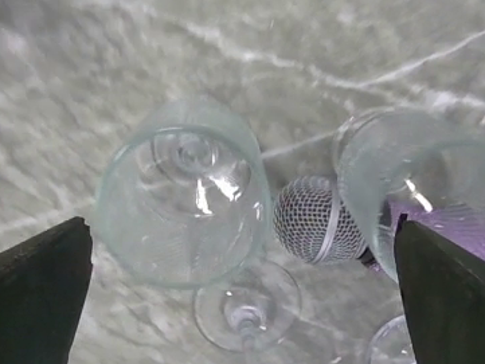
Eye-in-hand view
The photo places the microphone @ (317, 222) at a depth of 281mm.
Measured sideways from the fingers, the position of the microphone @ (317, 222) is 35mm right.
